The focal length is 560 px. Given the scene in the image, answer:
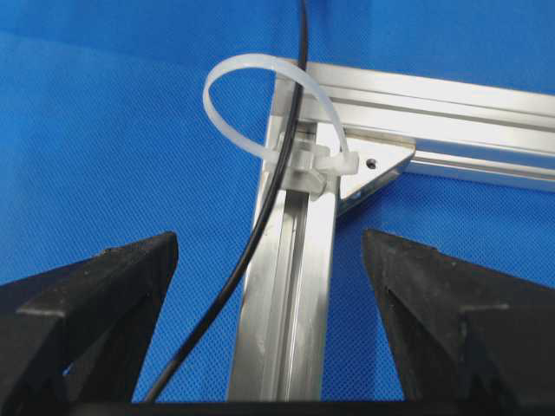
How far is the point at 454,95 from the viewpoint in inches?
8.89

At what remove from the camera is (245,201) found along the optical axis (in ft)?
0.77

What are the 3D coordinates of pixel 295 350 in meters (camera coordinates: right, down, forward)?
(0.007, 0.044, 0.184)

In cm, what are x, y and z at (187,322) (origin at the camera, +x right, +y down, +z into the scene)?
(-3.3, 4.0, 21.3)

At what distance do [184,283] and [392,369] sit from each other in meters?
0.09

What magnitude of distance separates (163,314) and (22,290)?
121mm

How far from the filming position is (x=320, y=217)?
7.91 inches

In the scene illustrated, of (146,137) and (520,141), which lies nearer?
(520,141)

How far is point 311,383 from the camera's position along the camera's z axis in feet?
0.59

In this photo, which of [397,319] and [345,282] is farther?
[345,282]

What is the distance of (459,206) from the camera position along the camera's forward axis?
0.24m

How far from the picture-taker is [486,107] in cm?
22.6

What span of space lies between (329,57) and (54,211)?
144 millimetres

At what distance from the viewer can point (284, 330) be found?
19.2 centimetres

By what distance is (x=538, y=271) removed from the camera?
0.23m

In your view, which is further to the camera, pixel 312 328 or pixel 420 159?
pixel 420 159

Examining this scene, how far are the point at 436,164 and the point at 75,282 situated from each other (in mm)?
171

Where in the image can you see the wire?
[270, 191]
